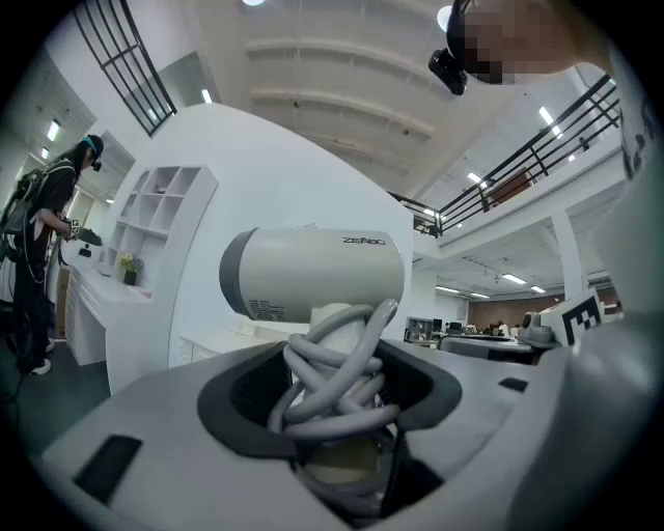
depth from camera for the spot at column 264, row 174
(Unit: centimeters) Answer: Somewhere near 128.3 cm.
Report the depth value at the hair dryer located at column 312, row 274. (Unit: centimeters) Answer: Close to 10.3 cm.
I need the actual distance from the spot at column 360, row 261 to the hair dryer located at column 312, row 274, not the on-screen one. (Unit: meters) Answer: Somewhere around 0.033 m.
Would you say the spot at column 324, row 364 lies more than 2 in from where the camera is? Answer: Yes.
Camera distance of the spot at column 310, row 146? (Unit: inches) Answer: Maybe 56.4 in.
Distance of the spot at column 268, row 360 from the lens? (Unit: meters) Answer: Roughly 0.078 m.
